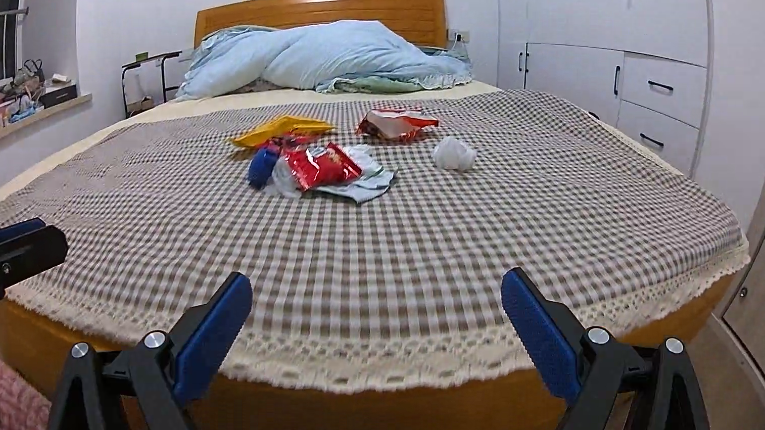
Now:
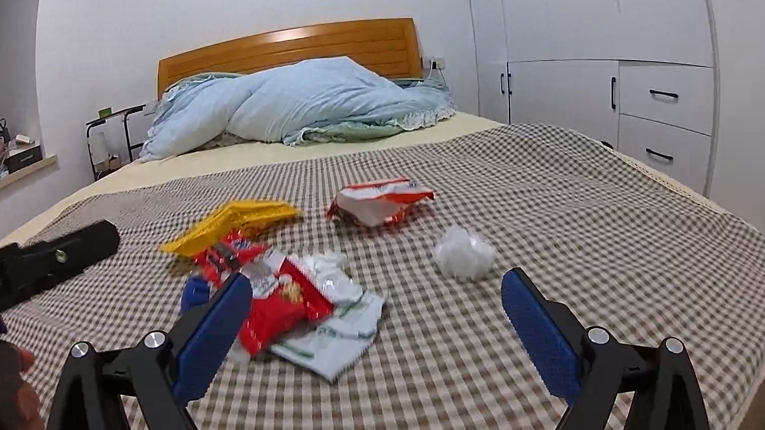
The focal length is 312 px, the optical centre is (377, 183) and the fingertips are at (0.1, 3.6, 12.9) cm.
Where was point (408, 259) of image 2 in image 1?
[414, 158]
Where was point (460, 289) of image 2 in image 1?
[448, 173]
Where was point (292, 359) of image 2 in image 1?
[332, 192]
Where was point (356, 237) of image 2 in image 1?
[378, 144]
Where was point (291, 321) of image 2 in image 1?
[332, 174]
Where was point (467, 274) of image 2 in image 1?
[455, 165]
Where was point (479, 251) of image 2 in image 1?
[466, 150]
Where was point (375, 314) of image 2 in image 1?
[388, 179]
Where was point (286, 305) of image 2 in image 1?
[330, 163]
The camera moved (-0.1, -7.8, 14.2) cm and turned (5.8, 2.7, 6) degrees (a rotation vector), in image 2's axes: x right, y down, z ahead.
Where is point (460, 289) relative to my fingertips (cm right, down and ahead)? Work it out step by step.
In image 1: (448, 173)
Lens distortion: too large to triangulate
Estimated depth: about 26.9 cm
Right of the camera: about 7.6 cm
Down from the camera: about 9.8 cm
From the fingertips = (right, down, depth) - fingertips = (7.6, 9.8, 26.9) - (0.1, 3.6, 12.9) = (7.5, 6.2, 14.0) cm
Is that point where the fingertips would close? no
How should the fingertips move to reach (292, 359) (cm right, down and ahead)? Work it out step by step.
In image 1: (332, 192)
Lens distortion: too large to triangulate
Estimated depth: about 19.5 cm
Right of the camera: about -6.2 cm
Down from the camera: about 12.8 cm
From the fingertips = (right, down, depth) - fingertips = (-6.2, 12.8, 19.5) - (0.1, 3.6, 12.9) = (-6.3, 9.2, 6.6) cm
Is that point where the fingertips would close? no
